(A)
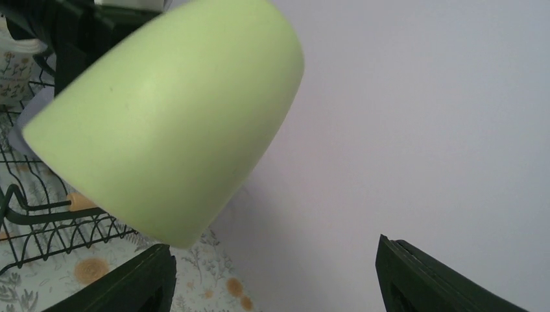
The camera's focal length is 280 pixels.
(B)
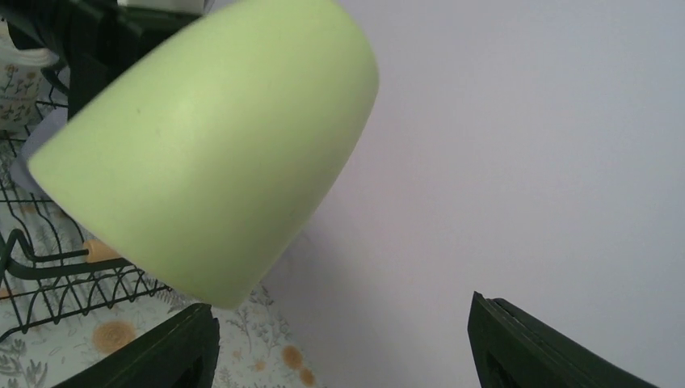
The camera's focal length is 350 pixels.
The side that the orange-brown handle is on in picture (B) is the left.
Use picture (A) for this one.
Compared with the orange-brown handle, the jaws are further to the right in the image.
